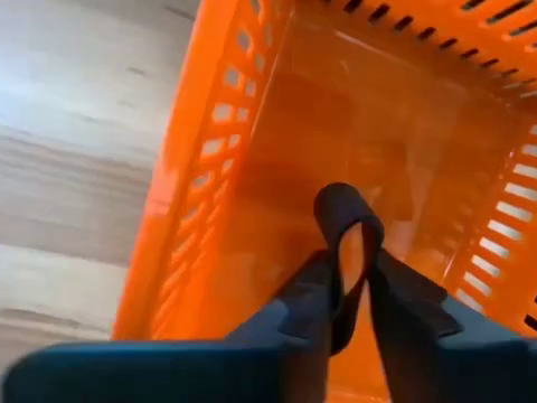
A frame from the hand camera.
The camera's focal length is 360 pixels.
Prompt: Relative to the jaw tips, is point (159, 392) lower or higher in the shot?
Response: lower

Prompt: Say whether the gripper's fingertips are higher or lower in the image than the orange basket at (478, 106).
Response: lower

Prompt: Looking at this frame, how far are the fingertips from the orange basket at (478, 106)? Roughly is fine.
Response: 7cm

